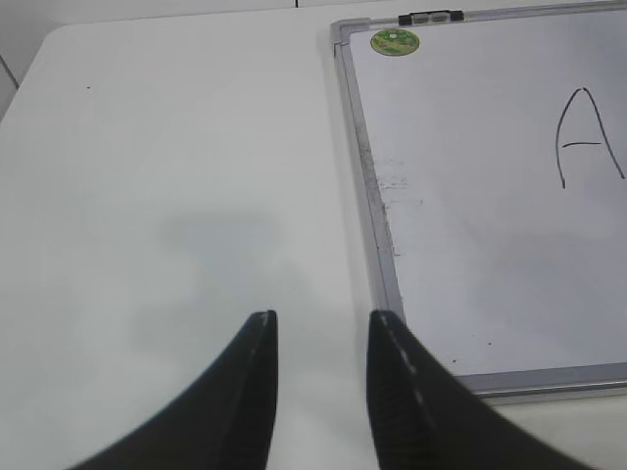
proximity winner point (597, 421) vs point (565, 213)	point (597, 421)
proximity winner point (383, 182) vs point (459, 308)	point (459, 308)
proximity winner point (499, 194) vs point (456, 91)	point (499, 194)
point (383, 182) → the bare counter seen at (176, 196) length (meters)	0.178
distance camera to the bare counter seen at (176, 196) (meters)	0.417
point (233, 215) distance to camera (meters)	0.401
